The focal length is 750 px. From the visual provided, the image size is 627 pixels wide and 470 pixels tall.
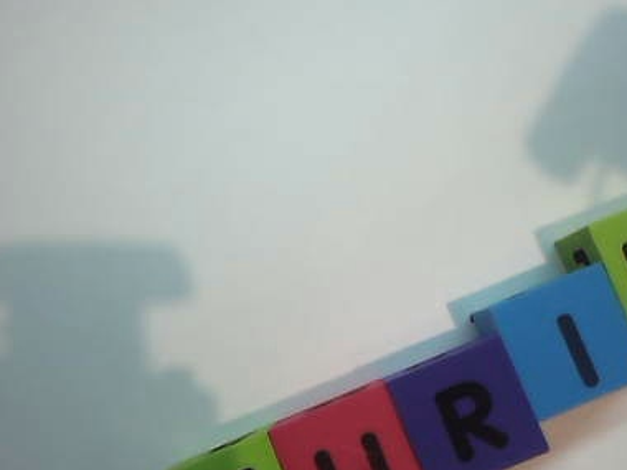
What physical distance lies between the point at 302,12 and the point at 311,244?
115mm

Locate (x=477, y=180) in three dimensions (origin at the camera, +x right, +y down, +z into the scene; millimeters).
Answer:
(79, -26, 357)

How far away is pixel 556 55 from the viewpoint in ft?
1.195

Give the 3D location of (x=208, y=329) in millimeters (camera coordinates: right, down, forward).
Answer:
(-49, 44, 355)

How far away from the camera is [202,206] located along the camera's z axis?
364 millimetres

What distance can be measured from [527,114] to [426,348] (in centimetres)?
12.4

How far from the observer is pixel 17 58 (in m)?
0.379

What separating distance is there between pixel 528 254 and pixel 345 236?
8.8 centimetres

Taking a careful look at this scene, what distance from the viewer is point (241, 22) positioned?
1.232 feet

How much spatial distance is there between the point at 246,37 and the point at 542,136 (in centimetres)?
15.1

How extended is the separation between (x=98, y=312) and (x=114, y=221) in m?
0.044

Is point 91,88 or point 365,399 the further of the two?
point 91,88

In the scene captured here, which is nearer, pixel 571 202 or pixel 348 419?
pixel 348 419

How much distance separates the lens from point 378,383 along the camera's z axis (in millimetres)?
299

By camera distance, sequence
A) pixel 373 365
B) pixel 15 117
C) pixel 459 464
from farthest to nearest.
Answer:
pixel 15 117 > pixel 373 365 > pixel 459 464

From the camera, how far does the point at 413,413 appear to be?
29.4cm

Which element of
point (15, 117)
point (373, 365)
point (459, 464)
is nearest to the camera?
point (459, 464)

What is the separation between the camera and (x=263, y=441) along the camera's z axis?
29.6 cm

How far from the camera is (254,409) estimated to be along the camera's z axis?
34.8 centimetres

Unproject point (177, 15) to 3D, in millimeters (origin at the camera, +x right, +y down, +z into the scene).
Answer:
(-66, -106, 378)

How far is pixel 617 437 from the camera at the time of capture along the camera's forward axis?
33.6 centimetres

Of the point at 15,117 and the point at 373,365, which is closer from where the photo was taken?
the point at 373,365

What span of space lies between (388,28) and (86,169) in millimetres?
160
